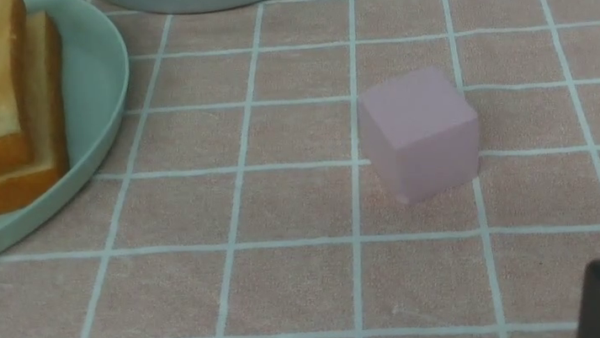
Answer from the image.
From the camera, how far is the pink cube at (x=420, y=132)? 272 mm
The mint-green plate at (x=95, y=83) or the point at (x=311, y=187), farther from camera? The mint-green plate at (x=95, y=83)
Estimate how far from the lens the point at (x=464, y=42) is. 358 mm
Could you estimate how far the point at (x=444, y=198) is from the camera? 295 mm
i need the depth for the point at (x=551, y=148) 305 mm
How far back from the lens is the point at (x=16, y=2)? 352 mm
